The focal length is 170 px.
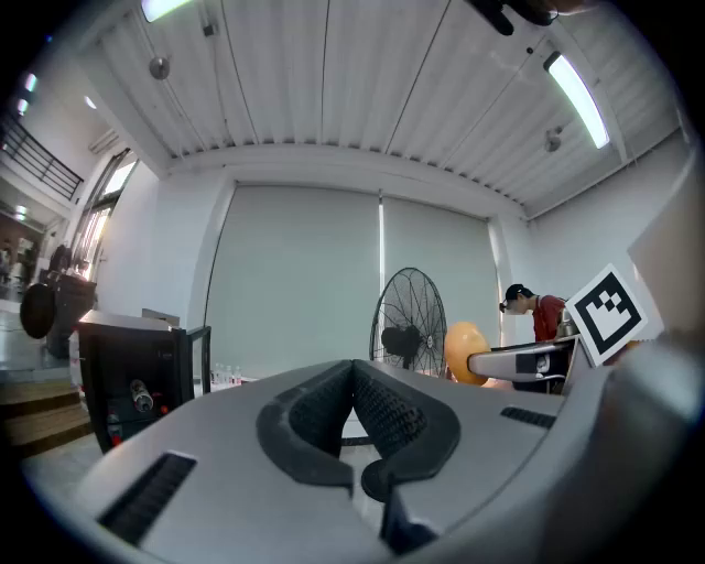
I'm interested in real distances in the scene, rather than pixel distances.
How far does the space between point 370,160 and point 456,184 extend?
1205 millimetres

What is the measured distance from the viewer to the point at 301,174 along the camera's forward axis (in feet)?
5.84

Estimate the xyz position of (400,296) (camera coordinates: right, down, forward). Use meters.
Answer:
(0.459, 0.160, 1.602)

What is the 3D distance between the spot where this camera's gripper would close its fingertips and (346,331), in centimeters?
159.6

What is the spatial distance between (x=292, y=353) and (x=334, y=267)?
972 mm

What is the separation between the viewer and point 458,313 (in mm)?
1847

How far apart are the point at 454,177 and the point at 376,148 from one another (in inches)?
45.26

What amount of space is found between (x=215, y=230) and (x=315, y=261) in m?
1.22

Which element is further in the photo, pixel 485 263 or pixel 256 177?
pixel 485 263

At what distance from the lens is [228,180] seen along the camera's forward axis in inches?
62.32

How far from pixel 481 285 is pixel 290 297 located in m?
2.45

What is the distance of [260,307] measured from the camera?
154.6 centimetres

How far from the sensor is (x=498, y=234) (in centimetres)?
208.3

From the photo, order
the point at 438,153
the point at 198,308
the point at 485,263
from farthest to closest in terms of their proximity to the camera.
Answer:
1. the point at 485,263
2. the point at 438,153
3. the point at 198,308

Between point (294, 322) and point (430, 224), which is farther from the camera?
point (430, 224)

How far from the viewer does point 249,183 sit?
1771 millimetres

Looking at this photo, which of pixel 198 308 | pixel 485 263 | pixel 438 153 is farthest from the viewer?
pixel 485 263

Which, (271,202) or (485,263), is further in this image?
(485,263)

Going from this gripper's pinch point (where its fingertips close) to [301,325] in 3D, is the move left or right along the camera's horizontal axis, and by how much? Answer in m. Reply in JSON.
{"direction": "left", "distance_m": 0.525}

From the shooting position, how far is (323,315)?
163.3 centimetres

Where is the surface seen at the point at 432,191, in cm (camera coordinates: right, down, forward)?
(104.0, -118.6, 193.9)

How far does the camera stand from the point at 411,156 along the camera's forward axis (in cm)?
179.3

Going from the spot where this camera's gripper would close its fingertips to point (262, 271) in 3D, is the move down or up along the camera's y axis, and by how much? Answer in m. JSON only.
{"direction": "up", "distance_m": 0.148}

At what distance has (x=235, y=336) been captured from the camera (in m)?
1.44

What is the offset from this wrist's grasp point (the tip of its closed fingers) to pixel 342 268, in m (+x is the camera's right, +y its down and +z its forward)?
(-0.131, -0.185, 1.644)

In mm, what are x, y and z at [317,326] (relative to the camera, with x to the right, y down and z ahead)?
(-355, 457, 1604)

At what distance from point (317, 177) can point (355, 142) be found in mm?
621
